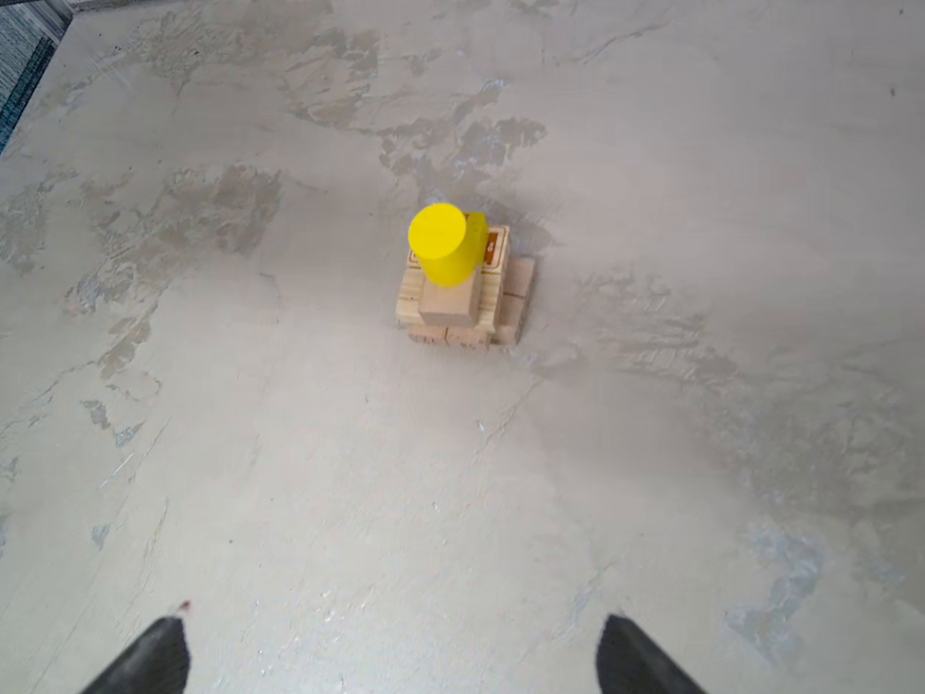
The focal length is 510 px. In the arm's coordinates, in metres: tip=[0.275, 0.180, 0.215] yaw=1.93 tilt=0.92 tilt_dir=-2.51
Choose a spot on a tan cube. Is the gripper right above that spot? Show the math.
Tan cube: at (448, 304)
Where the gripper would land: (512, 614)
Error right in the picture ≈ -0.013 m
Error up in the picture ≈ 0.144 m
Picture right, in the arm's axes = (cos(yaw), sin(yaw)) = (cos(1.93), sin(1.93)) = (-0.352, 0.936)
Picture up, in the arm's axes = (-sin(yaw), cos(yaw)) = (-0.936, -0.352)
Move = error right × picture right + error up × picture up = -0.013 × (-0.352, 0.936) + 0.144 × (-0.936, -0.352) = (-0.130, -0.063) m
Target = tip + move = (0.275, 0.180) + (-0.130, -0.063) = (0.145, 0.117) m
Distance to move = √((-0.130)² + (-0.063)²) = 0.144 m
Lined up (within 0.02 m)? 0.144 ≥ 0.02, so no
